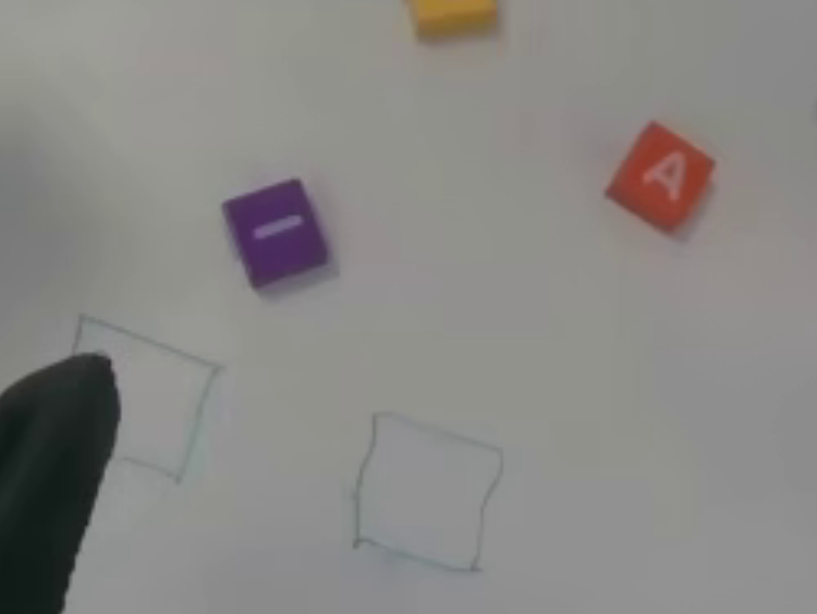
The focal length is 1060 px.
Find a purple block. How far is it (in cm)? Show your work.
Location: (272, 223)
Edge pixels: (262, 192), (291, 275)
Apparent size = √((291 - 262)² + (275 - 192)²) = 88 px
Physical size ≈ 3.1 cm
Distance from the camera = focal length × physical size / apparent size = 1060 × 3.1 / 88 = 37.3 cm
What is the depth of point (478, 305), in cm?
40.1
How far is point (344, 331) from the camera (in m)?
0.393
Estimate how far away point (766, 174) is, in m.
0.421
